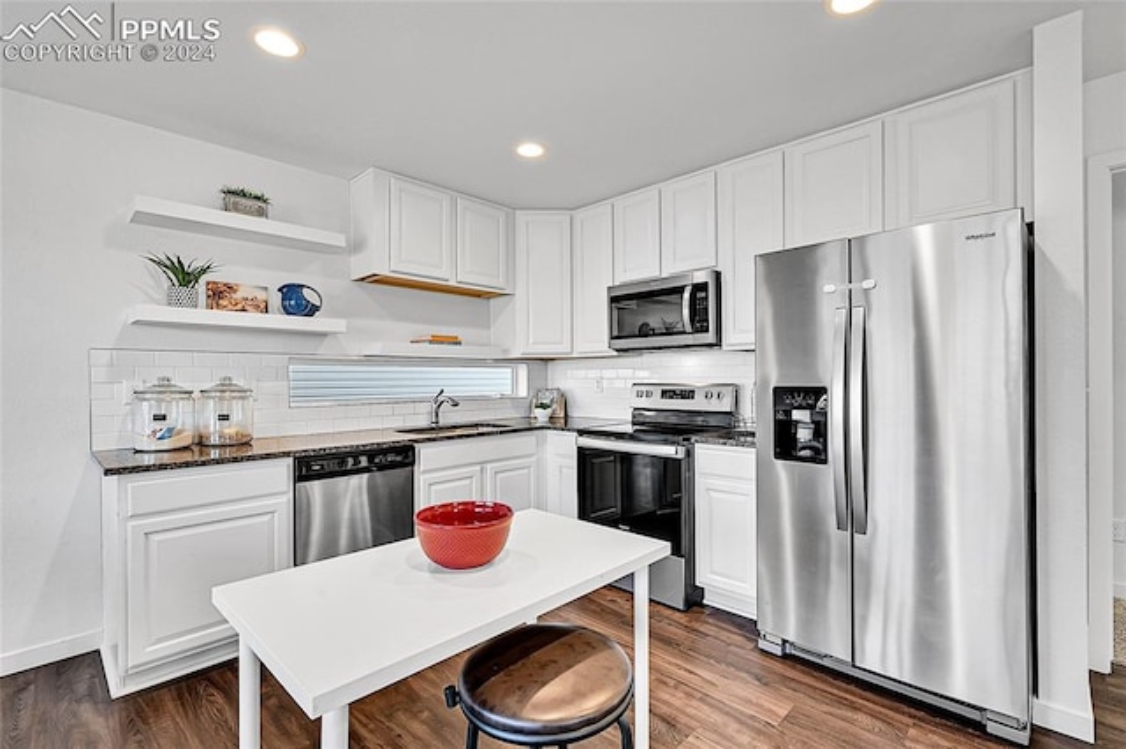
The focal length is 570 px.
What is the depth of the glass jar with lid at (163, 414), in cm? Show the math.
Endpoints: (163, 376), (163, 451)
Real size ≈ 33.4 cm
Size in pixels = 451 − 376 = 75 px
Depth = focal length × real size ÷ size in pixels = 570 × 33.4 ÷ 75 = 253.8 cm
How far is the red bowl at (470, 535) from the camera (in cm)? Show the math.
Endpoints: (415, 526), (511, 526)
Real size ≈ 21.8 cm
Size in pixels = 511 − 415 = 96 px
Depth = focal length × real size ÷ size in pixels = 570 × 21.8 ÷ 96 = 129.4 cm
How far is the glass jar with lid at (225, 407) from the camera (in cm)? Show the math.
Endpoints: (226, 375), (226, 446)
Real size ≈ 34.5 cm
Size in pixels = 446 − 375 = 71 px
Depth = focal length × real size ÷ size in pixels = 570 × 34.5 ÷ 71 = 277.0 cm
